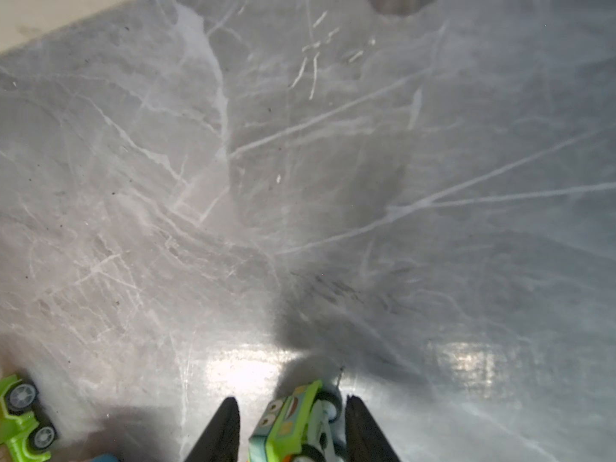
the orange-topped green block at (291, 447) fingertip range:
1 cm
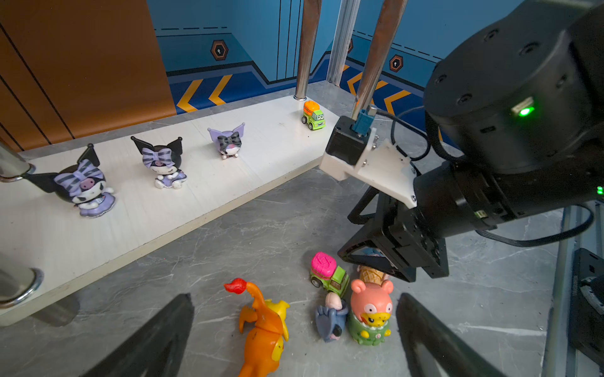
the orange creature at (263, 326) fingertip range:
14 cm
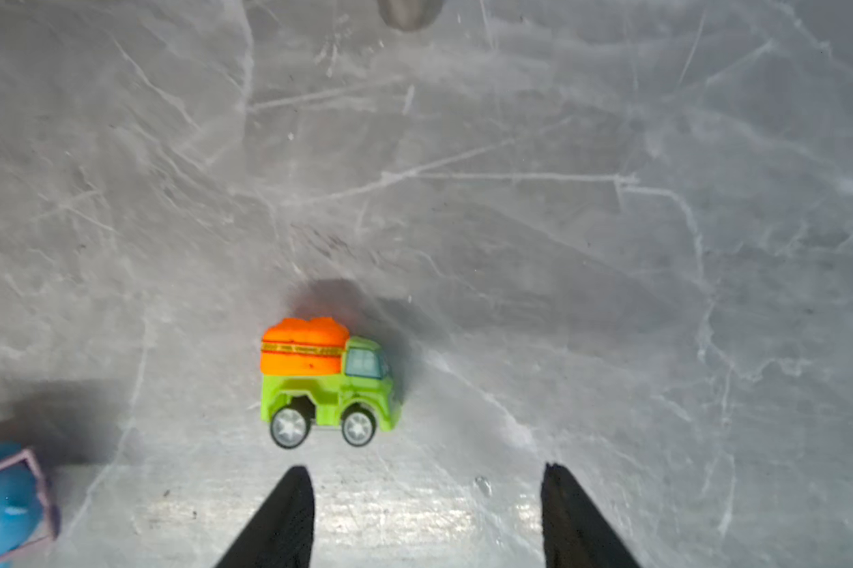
the orange-topped green block fingertip range:
7 cm
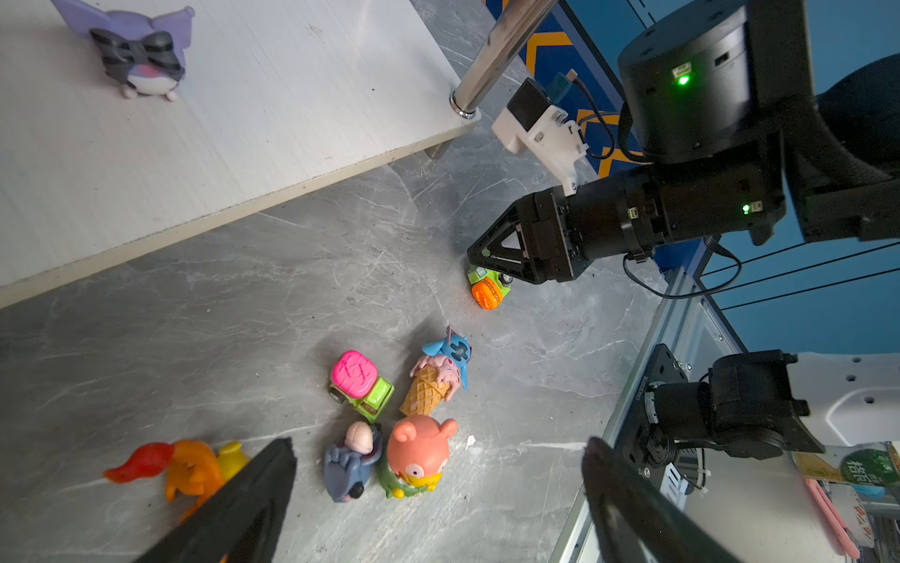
the cone at (438, 376) fingertip range:
15 cm
